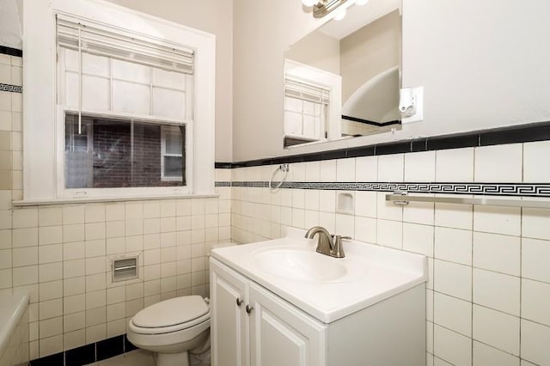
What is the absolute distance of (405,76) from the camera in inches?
40.9

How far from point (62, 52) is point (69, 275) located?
1455mm

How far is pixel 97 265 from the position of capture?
1.78 metres

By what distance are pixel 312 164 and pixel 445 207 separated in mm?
721

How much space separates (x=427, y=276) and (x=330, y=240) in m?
0.41

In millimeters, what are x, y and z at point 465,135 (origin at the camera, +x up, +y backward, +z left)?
(158, -868, -632)

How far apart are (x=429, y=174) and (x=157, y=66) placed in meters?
2.02

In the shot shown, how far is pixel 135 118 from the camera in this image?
1.96 meters

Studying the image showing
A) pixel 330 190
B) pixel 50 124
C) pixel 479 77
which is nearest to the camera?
pixel 479 77

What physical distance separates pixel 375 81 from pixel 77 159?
1.92 meters

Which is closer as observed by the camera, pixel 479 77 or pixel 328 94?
pixel 479 77

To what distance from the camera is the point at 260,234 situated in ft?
6.39

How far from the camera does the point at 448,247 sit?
92 cm

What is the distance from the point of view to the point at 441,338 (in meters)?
0.94

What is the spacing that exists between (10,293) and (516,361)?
94.7 inches

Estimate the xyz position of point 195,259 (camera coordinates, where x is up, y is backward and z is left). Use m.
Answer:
(-0.63, -2.14, 0.65)

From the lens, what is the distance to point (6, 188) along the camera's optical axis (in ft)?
5.02

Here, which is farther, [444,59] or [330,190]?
[330,190]

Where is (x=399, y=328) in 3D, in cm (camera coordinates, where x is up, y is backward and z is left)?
(-49, -88, -42)

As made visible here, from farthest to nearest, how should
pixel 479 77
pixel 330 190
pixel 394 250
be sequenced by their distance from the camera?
pixel 330 190
pixel 394 250
pixel 479 77

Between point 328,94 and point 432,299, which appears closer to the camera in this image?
point 432,299

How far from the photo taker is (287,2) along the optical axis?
5.51 ft

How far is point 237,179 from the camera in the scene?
226cm
